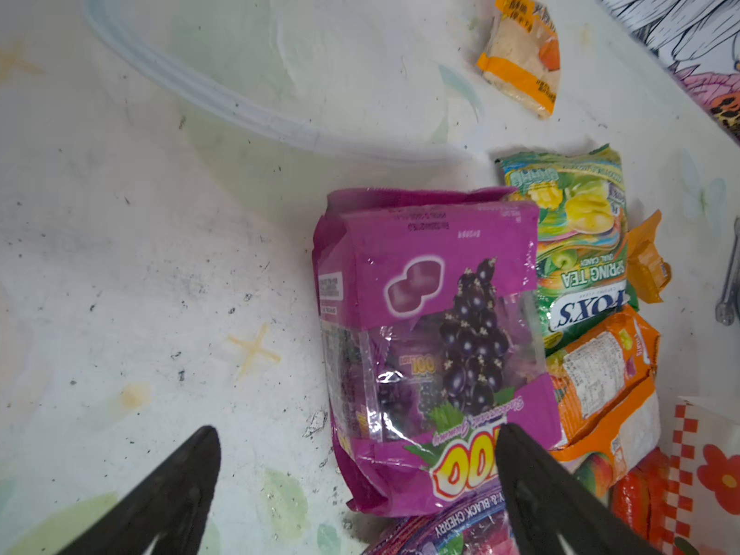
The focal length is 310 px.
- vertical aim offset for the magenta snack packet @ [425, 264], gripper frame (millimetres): up 18
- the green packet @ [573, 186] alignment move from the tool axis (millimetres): right 181, up 28
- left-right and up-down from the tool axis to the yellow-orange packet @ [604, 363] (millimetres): right 199, down 89
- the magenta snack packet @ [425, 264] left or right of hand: right
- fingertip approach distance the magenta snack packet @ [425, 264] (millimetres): 81
